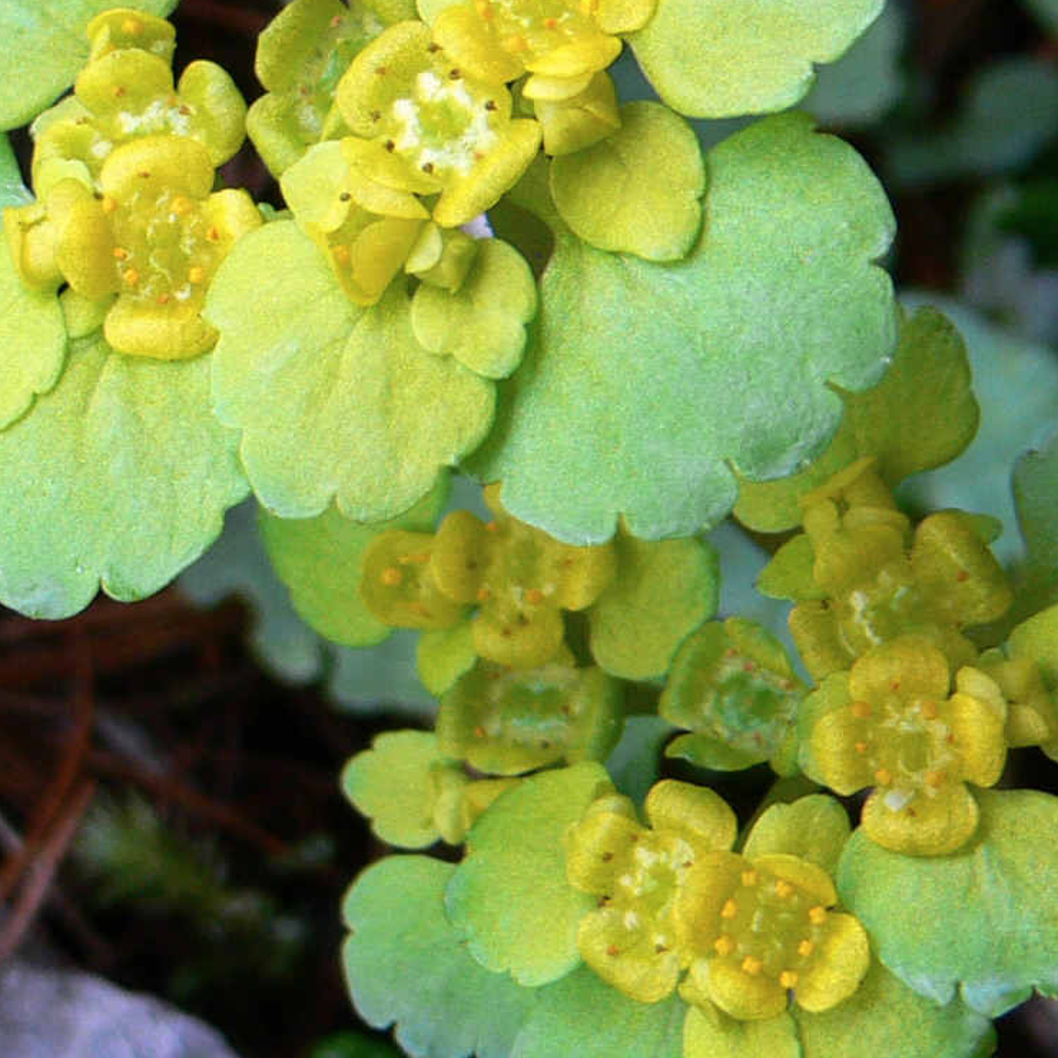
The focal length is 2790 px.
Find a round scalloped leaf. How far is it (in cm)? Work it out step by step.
Position in the image: (702, 347)
Opposite edges: (529, 520), (874, 179)
Size in the image = sqrt((874 - 529)**2 + (520 - 179)**2) = 485 px
Actual size ~ 1.5 cm
Distance = focal length * actual size / size in the image = 2790 * 1.5 / 485 = 8.6 cm
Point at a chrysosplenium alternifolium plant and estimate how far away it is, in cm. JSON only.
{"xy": [504, 365], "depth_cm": 8.7}
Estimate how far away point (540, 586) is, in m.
0.099
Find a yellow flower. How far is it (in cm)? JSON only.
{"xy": [909, 743], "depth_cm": 9.1}
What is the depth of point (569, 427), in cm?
8.8
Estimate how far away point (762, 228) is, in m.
0.088
